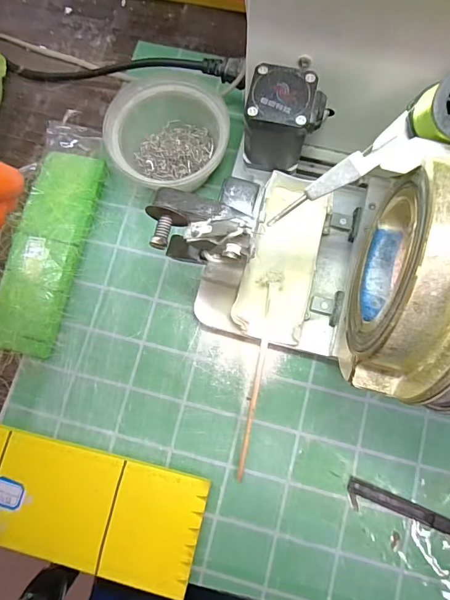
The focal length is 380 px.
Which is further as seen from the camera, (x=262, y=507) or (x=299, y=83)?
(x=262, y=507)

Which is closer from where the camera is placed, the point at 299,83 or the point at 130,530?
the point at 299,83

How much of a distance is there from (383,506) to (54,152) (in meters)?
0.41

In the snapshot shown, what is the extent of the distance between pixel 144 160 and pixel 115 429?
231 mm

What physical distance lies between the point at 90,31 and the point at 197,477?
43.7cm

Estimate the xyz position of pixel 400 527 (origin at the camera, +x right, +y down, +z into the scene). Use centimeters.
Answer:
(13.4, 17.4, 29.3)

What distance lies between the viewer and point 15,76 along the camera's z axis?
379 mm

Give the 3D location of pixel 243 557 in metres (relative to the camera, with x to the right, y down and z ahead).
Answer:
(0.014, 0.197, 0.293)

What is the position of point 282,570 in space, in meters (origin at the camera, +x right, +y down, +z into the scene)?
(0.044, 0.206, 0.292)

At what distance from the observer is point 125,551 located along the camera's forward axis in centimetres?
28.5

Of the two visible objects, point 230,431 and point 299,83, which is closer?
point 299,83

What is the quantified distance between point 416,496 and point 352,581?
80 millimetres

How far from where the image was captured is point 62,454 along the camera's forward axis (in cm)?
29.9

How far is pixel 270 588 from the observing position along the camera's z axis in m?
0.29

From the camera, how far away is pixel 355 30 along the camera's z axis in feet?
0.72

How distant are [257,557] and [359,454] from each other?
110mm

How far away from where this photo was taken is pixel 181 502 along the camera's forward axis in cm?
28.9

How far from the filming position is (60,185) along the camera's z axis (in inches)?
13.59

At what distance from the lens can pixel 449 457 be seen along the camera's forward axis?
302 millimetres

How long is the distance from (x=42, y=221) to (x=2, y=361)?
12.4cm

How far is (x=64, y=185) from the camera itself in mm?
345

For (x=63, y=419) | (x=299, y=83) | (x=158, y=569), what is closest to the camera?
(x=299, y=83)

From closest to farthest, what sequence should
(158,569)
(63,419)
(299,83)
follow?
(299,83)
(158,569)
(63,419)
